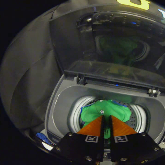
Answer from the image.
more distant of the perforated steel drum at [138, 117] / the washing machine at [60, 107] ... The washing machine.
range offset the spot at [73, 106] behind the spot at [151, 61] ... 0.115 metres.
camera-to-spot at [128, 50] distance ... 0.136 metres.
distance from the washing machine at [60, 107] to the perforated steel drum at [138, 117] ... 0.237 metres.
